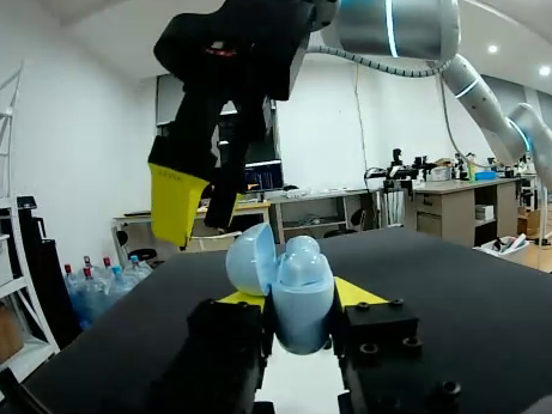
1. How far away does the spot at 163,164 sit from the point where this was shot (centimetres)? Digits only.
10
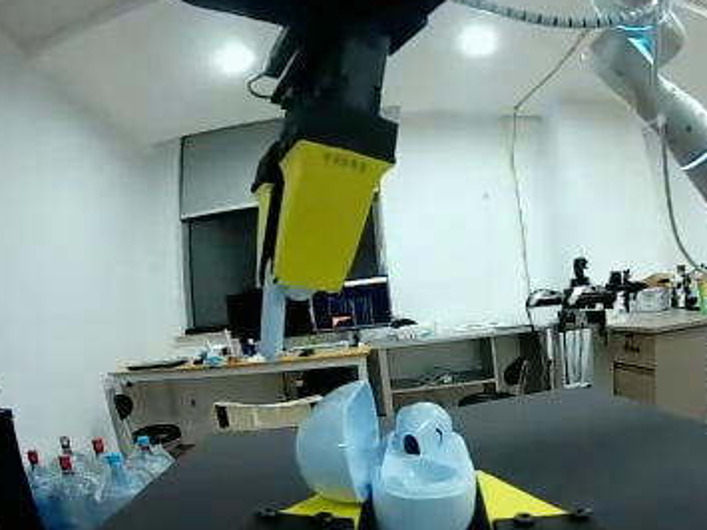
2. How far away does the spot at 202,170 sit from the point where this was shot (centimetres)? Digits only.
324
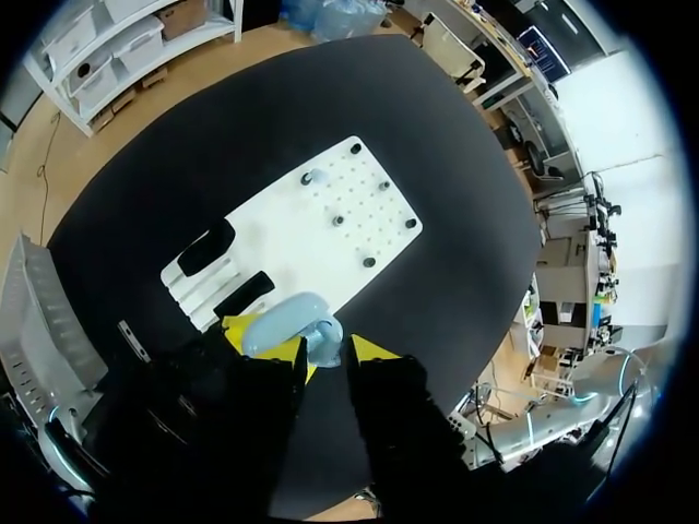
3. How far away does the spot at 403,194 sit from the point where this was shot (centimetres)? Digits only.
30
